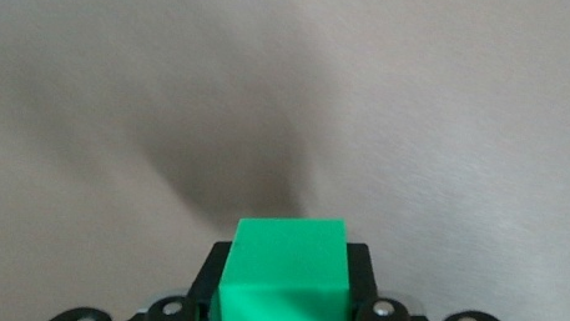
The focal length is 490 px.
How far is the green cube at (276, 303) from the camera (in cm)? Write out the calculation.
Physical span: about 3.5 cm
Endpoints: (220, 303), (349, 303)
Apparent span = 349 - 220 = 129 px
Depth = focal length * physical span / apparent span = 490 * 3.5 / 129 = 13.3 cm
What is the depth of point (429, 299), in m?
0.212
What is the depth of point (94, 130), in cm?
19.0
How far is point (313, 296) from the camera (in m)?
0.128
